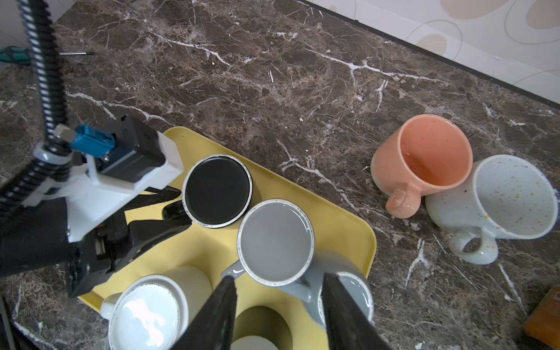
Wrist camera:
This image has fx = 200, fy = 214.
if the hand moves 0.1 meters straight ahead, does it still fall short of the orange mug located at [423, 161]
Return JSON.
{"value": true}

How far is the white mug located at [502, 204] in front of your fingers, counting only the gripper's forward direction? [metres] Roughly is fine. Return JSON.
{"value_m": 0.16}

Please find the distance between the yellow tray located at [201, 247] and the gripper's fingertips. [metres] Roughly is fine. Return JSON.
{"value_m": 0.24}

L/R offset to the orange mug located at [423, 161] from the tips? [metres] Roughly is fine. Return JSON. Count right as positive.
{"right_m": 0.23}

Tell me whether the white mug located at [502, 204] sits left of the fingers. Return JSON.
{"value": false}

